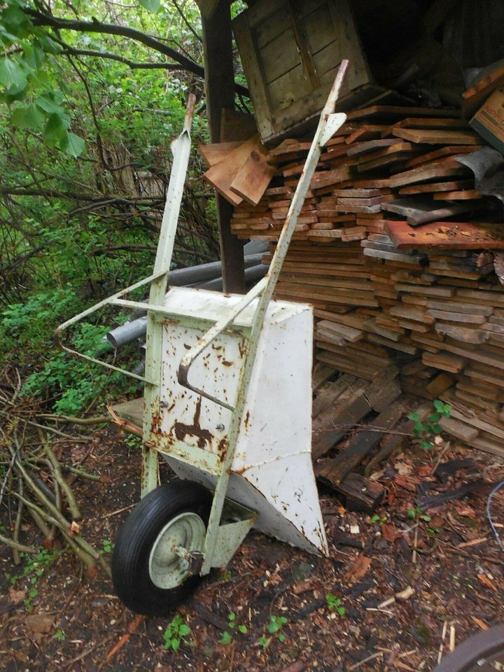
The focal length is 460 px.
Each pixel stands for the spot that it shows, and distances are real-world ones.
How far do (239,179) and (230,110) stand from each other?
2.87 feet

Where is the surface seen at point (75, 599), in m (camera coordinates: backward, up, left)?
(-2.56, -1.48, 0.99)

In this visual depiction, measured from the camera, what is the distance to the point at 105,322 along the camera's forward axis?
4.95 meters

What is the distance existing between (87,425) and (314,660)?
2.66 m

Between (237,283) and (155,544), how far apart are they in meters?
2.64

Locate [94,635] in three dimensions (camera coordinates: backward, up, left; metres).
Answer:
(-2.35, -1.54, 0.81)

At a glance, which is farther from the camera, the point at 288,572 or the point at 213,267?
the point at 213,267

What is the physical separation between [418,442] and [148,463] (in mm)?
1874

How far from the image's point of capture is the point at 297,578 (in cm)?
240

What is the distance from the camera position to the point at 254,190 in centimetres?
347

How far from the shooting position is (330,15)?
3.06 metres

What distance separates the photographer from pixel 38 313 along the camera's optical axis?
4922 mm

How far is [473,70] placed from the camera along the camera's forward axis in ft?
9.48

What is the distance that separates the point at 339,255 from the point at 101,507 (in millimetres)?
2505

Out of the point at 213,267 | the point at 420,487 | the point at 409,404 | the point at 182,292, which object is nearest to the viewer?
the point at 182,292

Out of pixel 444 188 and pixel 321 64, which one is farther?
pixel 321 64

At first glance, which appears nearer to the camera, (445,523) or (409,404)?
(445,523)

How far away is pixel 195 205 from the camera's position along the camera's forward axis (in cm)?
549

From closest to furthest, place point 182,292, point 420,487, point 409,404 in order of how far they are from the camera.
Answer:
point 182,292 → point 420,487 → point 409,404

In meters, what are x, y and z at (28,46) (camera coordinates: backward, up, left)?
(-2.62, 1.66, 1.28)

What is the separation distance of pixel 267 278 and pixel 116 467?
231cm

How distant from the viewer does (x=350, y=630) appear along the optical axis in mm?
2129

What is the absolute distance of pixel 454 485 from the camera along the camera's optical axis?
9.30 ft
